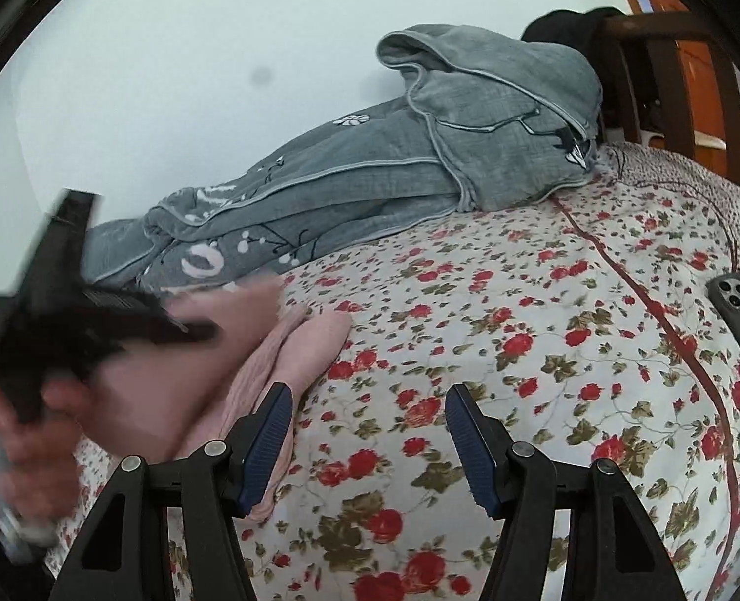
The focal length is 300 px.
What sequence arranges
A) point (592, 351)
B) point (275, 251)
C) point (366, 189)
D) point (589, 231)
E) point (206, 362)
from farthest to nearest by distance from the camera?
point (275, 251)
point (366, 189)
point (589, 231)
point (206, 362)
point (592, 351)

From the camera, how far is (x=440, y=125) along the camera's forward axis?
1.288 feet

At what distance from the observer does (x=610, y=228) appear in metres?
0.268

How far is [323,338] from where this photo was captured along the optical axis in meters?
0.253

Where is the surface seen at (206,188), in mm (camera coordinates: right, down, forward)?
(-420, -293, 670)

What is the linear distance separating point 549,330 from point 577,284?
65mm

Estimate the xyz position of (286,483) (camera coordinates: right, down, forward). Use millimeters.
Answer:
(-51, 111, 157)

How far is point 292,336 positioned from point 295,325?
0.018 metres

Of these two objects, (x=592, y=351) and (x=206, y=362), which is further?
(x=206, y=362)

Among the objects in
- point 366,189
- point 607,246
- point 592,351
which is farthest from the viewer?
point 366,189

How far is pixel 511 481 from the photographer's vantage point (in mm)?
63

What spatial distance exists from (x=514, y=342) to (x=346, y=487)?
0.145 meters

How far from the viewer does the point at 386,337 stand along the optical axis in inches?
10.20

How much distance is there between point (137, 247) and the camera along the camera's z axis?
0.556 m

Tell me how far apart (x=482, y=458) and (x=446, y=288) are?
23.6cm

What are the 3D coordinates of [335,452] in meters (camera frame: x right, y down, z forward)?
(-0.021, 0.092, 0.168)

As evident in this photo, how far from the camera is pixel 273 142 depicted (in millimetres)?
708

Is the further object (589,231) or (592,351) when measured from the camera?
(589,231)

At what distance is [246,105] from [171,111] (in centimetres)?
25.4

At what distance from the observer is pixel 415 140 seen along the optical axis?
1.370ft

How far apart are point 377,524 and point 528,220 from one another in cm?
38.2

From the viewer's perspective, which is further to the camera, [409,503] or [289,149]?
[289,149]

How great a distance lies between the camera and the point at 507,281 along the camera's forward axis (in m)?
0.265
